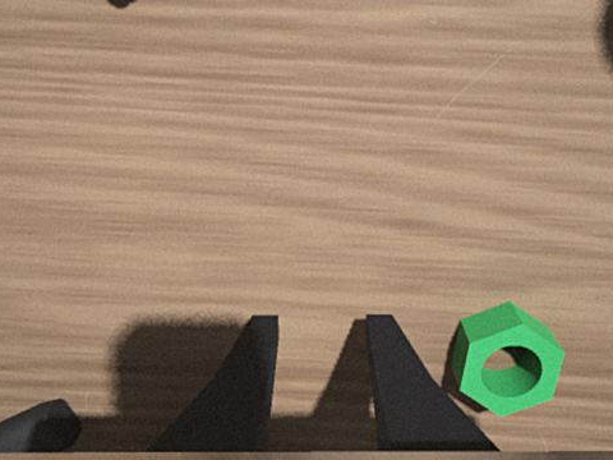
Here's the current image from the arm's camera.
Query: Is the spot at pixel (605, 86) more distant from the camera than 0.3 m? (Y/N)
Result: N
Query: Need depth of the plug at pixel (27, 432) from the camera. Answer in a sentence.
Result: The plug at pixel (27, 432) appears at a camera distance of 0.186 m.
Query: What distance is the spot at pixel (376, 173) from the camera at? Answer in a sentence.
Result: Seen from the camera, the spot at pixel (376, 173) lies at a depth of 0.168 m.
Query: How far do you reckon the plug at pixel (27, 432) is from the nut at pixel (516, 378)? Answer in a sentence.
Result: Measured in 3D, the distance from the plug at pixel (27, 432) to the nut at pixel (516, 378) is 0.142 m.
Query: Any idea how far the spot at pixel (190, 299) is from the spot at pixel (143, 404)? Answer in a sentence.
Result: The Euclidean distance from the spot at pixel (190, 299) to the spot at pixel (143, 404) measures 0.040 m.
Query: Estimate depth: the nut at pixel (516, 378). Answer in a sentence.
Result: As far as I can tell, the nut at pixel (516, 378) is 0.181 m from the camera.
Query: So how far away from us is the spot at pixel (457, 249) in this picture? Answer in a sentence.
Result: Relative to the camera, the spot at pixel (457, 249) sits at a depth of 0.175 m.
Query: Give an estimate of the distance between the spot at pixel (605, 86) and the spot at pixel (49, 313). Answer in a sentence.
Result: The spot at pixel (605, 86) and the spot at pixel (49, 313) are 0.164 m apart.
